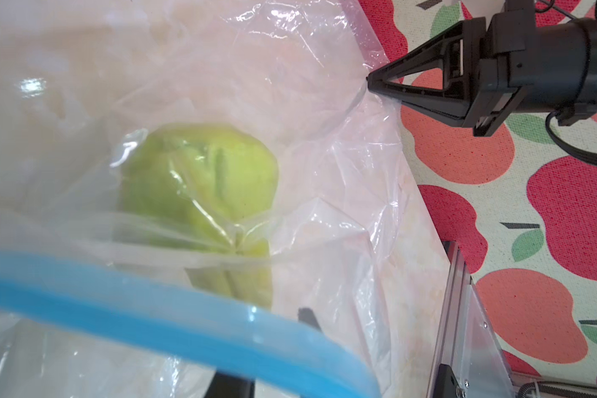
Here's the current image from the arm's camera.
Question: Can you confirm the blue zip strip lies to the right of the end effector? Return a boolean.
Answer: false

Question: How far forward is the blue zip strip, measured from the fingertips along where the gripper points?
Answer: ~0.5 inches

